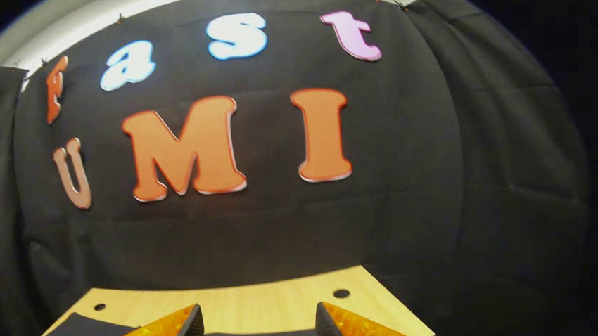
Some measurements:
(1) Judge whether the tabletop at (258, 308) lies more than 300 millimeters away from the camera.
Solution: Yes.
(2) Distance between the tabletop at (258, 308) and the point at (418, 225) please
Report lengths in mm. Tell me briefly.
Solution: Roughly 654 millimeters in a straight line.
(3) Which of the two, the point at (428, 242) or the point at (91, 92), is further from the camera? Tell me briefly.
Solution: The point at (428, 242) is the more distant one.
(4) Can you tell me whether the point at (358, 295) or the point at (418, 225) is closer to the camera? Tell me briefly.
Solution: The point at (358, 295) is nearer.
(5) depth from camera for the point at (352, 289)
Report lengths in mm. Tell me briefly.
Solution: The depth is 602 millimeters.
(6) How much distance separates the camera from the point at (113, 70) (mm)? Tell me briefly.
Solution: That's 539 millimeters.
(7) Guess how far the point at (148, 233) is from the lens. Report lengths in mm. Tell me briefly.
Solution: Approximately 576 millimeters.
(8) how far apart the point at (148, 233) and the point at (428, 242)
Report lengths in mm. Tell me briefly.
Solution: Approximately 1034 millimeters.
